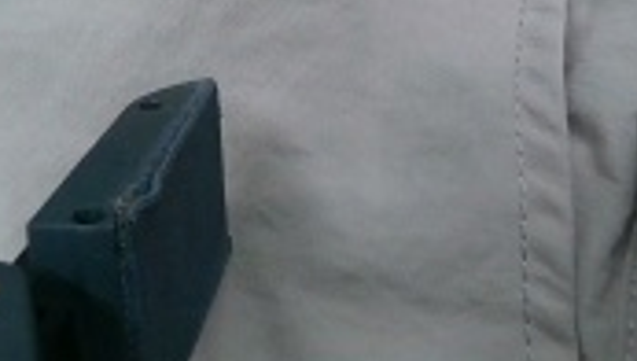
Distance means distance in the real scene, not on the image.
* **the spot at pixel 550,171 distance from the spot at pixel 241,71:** 1.6in
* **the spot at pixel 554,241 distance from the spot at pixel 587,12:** 1.2in
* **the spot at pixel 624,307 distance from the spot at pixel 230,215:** 1.8in
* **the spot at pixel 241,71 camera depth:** 4.1in
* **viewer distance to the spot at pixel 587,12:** 3.9in
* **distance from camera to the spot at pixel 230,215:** 3.9in
